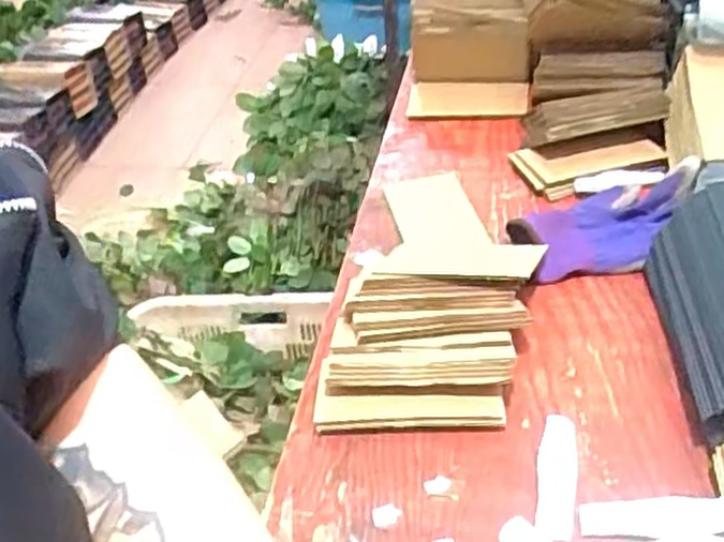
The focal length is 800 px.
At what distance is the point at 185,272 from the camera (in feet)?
6.83

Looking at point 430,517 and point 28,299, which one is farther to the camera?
point 430,517

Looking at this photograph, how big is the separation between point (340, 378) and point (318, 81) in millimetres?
1548

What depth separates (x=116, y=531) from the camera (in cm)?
27.9

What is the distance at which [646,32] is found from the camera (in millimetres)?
953

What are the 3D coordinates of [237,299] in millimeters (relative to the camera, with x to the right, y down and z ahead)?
(-229, 53, 1476)

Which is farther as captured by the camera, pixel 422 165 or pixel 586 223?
pixel 422 165

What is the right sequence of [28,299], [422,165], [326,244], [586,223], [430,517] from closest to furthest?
[28,299]
[430,517]
[586,223]
[422,165]
[326,244]

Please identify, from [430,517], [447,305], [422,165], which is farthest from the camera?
[422,165]

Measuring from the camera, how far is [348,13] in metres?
2.82

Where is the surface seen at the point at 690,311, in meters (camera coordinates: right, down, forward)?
(0.265, 0.033, 0.645)

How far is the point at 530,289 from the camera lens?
70.6cm

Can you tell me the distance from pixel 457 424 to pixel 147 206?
202.1 centimetres

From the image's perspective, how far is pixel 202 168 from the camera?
8.453ft

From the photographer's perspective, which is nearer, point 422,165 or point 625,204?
point 625,204

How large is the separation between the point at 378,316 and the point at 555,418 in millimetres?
164

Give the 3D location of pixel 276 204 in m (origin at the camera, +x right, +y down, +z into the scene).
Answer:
(-0.203, -0.158, 1.902)

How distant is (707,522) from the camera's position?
504 mm

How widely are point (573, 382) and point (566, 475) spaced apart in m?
0.10

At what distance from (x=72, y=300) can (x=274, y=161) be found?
5.957ft

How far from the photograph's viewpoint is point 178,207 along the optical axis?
7.785 ft

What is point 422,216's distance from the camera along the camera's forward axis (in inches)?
32.32

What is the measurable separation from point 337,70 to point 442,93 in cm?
109.6
